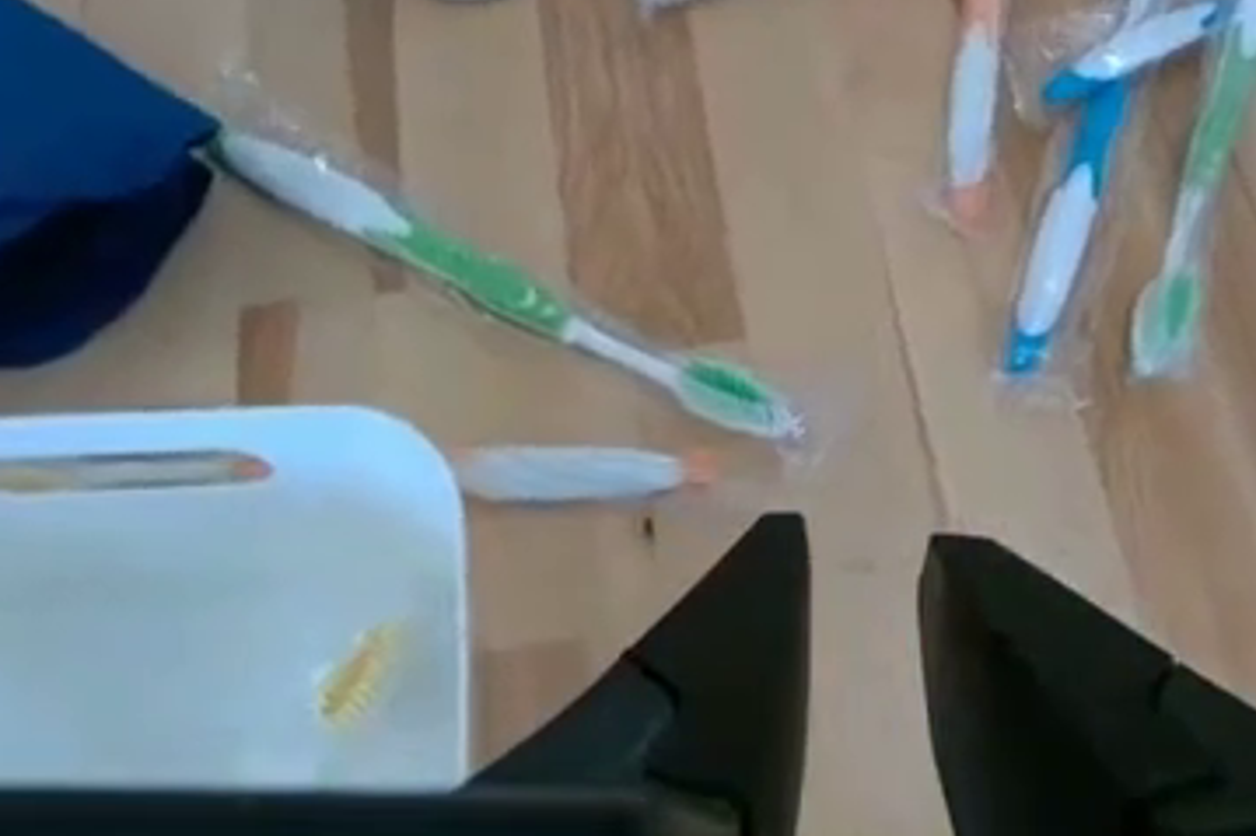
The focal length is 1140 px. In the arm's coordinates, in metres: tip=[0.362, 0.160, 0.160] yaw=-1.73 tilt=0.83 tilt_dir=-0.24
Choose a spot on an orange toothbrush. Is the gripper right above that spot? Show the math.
Orange toothbrush: at (113, 473)
Spot straight below the gripper: (742, 784)
Error right in the image ≈ -0.130 m
Error up in the image ≈ 0.050 m
Image right, in the arm's axes = (cos(yaw), sin(yaw)) = (cos(-1.73), sin(-1.73)) = (-0.159, -0.987)
Image up, in the arm's axes = (-sin(yaw), cos(yaw)) = (0.987, -0.159)
Move = error right × image right + error up × image up = -0.130 × (-0.159, -0.987) + 0.050 × (0.987, -0.159) = (0.070, 0.120) m
New position = tip + move = (0.362, 0.160) + (0.070, 0.120) = (0.432, 0.280) m
Length of the move = √(0.070² + 0.120²) = 0.139 m
Lined up (within 0.02 m)? 0.139 ≥ 0.02, so no
